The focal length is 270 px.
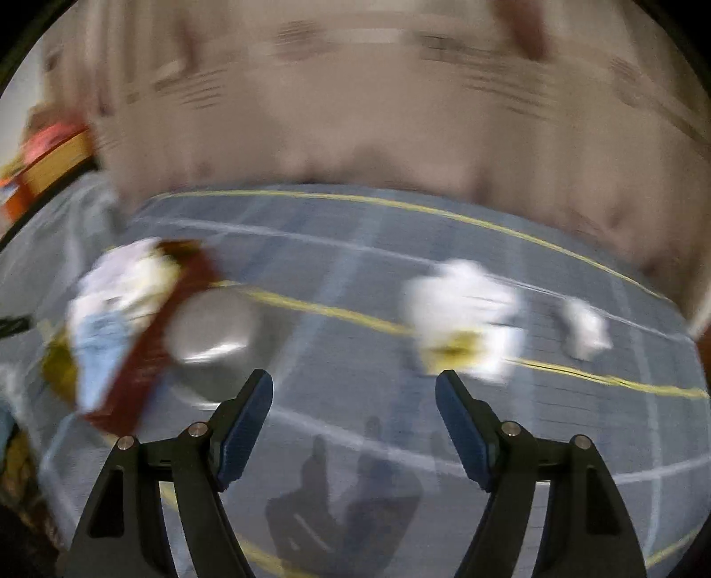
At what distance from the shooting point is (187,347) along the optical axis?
19.3 cm

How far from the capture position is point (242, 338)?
0.20 m

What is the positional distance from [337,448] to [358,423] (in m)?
0.03

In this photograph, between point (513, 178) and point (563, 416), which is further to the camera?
point (513, 178)

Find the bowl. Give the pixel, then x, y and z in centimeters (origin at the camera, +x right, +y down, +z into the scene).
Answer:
[213,329], at (-11.6, 2.3, 20.4)

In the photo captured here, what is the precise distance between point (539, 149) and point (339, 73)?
31.4 cm

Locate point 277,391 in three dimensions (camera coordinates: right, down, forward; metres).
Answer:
(-0.063, 0.074, 0.209)

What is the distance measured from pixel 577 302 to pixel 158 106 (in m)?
0.84

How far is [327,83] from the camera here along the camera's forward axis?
31.5 centimetres

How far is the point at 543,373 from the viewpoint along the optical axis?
20.7 cm

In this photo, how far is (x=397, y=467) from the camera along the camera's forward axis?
0.540ft

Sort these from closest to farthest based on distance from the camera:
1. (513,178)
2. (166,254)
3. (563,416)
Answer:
1. (563,416)
2. (166,254)
3. (513,178)

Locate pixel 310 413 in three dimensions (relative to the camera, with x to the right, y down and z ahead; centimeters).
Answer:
(-3.4, 8.6, 19.6)

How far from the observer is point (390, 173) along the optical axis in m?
0.40

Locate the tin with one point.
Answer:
(147, 355)

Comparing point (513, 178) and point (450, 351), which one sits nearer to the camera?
point (450, 351)

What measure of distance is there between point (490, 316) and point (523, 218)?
0.810ft

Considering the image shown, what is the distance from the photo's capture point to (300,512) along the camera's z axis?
14.0 centimetres

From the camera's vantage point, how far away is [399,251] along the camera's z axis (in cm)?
33.0
